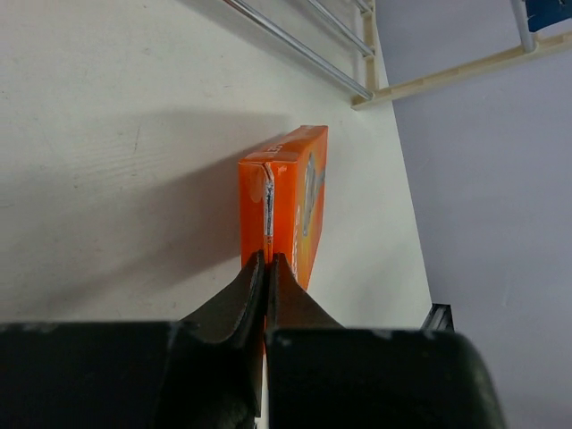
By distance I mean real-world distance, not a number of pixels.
straight-line distance pixel (x=21, y=44) to pixel (x=507, y=188):
25 inches
depth reading for pixel (x=280, y=222):
6 inches
farther from lens, pixel (x=21, y=44) or pixel (x=286, y=225):
pixel (x=21, y=44)
